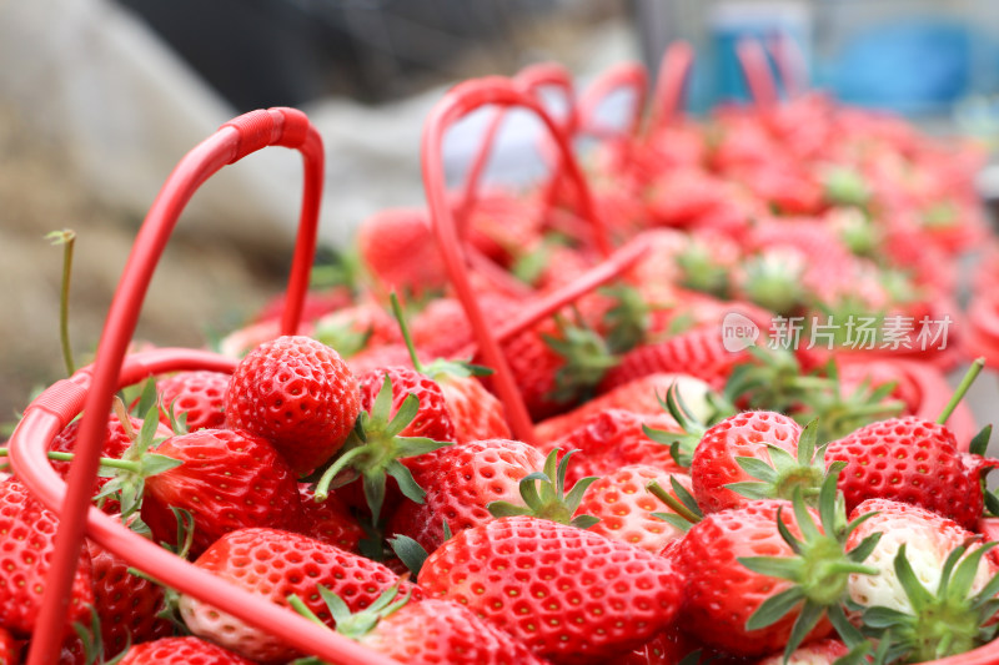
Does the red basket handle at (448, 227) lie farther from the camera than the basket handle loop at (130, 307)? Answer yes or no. yes
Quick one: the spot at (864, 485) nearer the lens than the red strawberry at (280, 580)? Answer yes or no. no
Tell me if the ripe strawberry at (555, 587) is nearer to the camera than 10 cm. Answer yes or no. no
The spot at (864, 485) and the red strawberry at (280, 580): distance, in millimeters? roughly 128 mm
